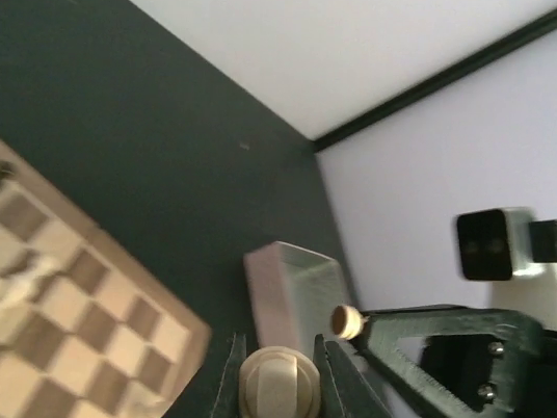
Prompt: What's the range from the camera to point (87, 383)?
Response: 27 centimetres

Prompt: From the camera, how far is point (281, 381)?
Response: 7 centimetres

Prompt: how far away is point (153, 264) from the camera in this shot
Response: 39 centimetres

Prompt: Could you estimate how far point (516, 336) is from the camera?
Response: 19 centimetres

